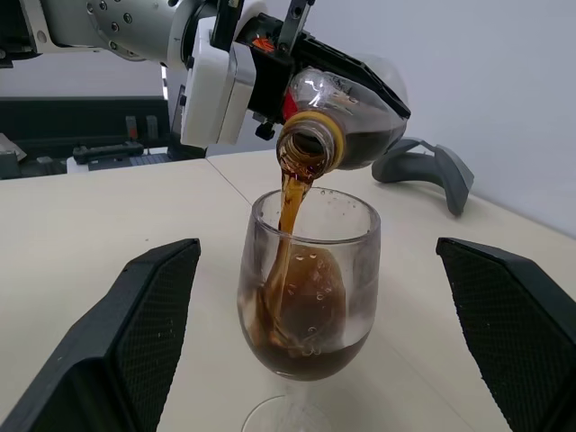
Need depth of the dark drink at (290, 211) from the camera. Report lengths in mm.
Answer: The dark drink at (290, 211) sits about 171 mm away.
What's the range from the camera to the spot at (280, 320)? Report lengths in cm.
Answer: Depth: 16.5 cm.
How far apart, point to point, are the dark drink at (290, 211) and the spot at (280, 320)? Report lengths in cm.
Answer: About 5.2 cm, straight-line.
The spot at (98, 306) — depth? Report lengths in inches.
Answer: Approximately 2.5 in.
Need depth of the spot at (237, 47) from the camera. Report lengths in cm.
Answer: 16.5 cm, roughly.
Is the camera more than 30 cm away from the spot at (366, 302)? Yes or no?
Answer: No.
